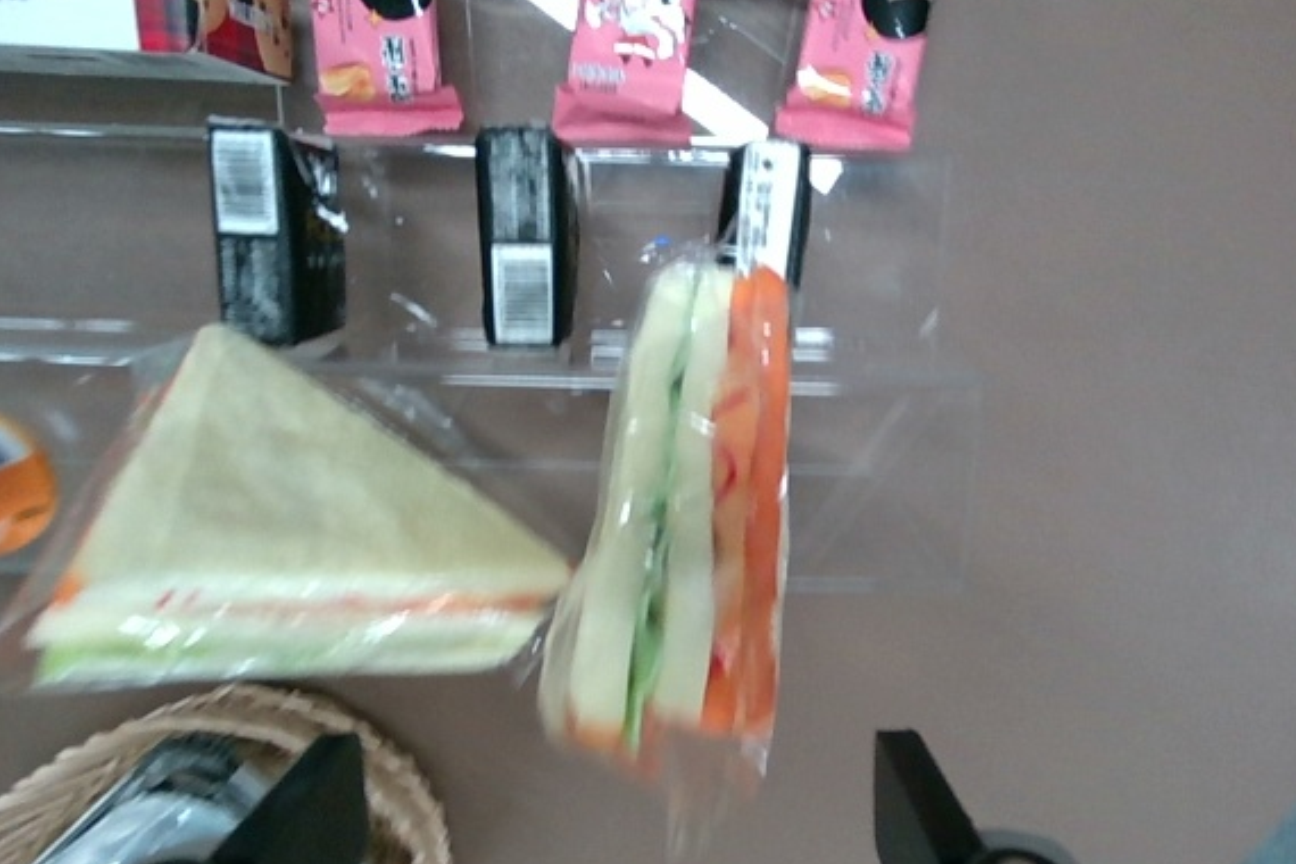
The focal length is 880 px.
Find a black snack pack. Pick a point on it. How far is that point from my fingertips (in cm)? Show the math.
Where the fingertips would meet: pixel (628, 741), depth ≈ 15.5 cm
Black snack pack: pixel (276, 183), depth ≈ 28.9 cm
Ahead = object depth - fingertip depth = 28.9 - 15.5 = 13.4 cm
Right of the fingertips ≈ -12.5 cm
Down from the fingertips ≈ -13.9 cm
Total distance = sqrt(ahead^2 + right^2 + down^2) = sqrt(13.4^2 + (-12.5)^2 + (-13.9)^2) = 23.0 cm
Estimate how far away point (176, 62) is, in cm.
33.1
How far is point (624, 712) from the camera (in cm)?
20.8
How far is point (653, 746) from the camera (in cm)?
21.3
